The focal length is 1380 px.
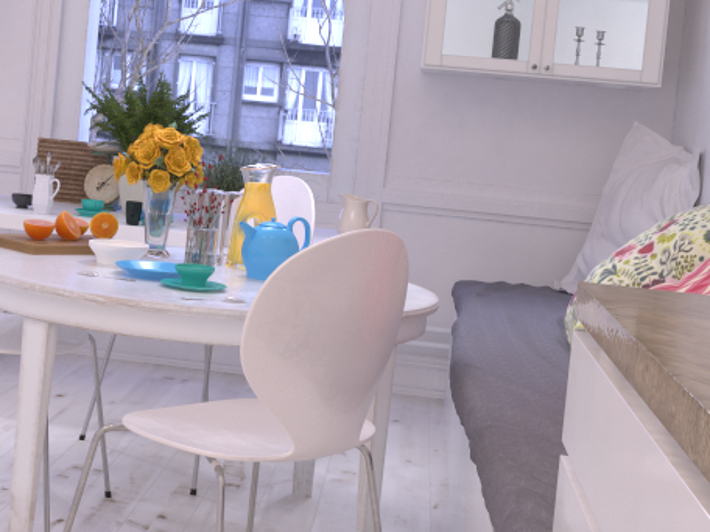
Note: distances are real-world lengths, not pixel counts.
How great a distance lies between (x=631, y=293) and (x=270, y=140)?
7061 millimetres

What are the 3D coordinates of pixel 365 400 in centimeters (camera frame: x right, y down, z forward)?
(2, 24, 251)

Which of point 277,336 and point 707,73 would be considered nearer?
point 277,336

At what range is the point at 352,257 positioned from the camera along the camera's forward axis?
237 centimetres

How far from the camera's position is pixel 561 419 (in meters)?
2.77

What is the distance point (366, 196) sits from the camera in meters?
5.39

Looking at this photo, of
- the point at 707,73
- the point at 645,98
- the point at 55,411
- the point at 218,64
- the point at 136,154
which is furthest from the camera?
the point at 218,64

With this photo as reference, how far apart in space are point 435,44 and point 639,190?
2.85 feet

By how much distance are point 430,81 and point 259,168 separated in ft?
6.66

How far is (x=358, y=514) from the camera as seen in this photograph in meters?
3.05

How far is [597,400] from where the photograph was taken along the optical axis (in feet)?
5.20

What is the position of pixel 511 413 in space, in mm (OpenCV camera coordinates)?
(302, 286, 2795)

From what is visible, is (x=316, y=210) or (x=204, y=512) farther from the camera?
(x=316, y=210)

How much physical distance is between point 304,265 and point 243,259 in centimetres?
100

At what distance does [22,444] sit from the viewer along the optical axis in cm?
289

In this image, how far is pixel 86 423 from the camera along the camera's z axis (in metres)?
4.11

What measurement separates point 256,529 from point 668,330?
2161mm

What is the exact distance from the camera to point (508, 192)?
5.36 meters

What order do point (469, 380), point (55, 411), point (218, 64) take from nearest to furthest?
point (469, 380) < point (55, 411) < point (218, 64)

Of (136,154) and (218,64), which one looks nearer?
(136,154)

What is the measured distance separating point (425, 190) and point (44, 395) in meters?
2.73

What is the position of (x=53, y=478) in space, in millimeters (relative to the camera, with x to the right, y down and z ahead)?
(-805, 570, 3677)

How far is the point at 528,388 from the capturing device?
10.1ft
